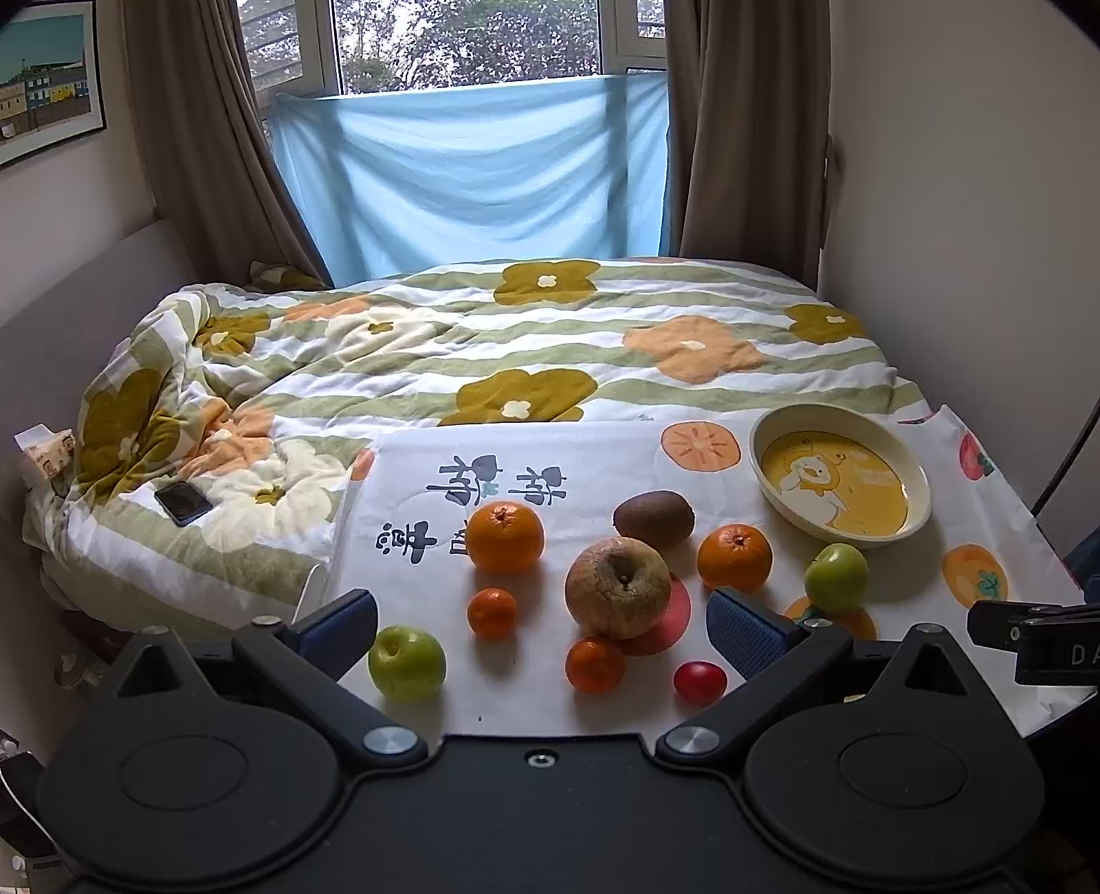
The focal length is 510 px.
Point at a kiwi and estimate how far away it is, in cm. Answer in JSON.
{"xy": [658, 520], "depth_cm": 40.4}
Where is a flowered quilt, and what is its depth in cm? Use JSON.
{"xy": [254, 399], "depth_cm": 100.5}
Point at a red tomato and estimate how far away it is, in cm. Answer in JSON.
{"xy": [700, 681], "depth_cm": 30.4}
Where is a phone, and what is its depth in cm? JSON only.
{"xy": [181, 498], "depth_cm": 77.2}
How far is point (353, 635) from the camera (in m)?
0.13
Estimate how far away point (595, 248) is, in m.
1.66
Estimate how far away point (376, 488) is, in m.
0.49
